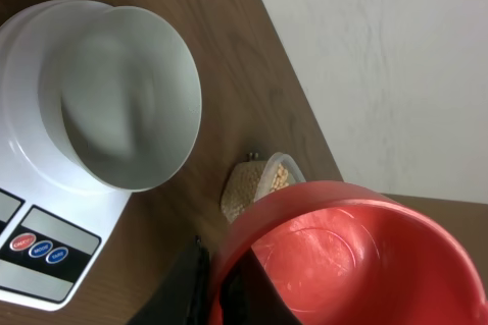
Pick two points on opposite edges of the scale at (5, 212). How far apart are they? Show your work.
Real span ≈ 18.8 cm
Opposite edges: (10, 18), (10, 302)
Apparent span = 302 − 18 = 284 px
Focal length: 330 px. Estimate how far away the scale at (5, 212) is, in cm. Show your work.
Depth = focal length × real span / apparent span = 330 × 18.8 / 284 = 21.8 cm
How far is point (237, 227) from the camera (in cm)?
9.0
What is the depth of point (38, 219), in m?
0.23
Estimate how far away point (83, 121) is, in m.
0.23
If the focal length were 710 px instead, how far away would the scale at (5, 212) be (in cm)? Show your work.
Depth = focal length × real span / apparent span = 710 × 18.8 / 284 = 47.0 cm
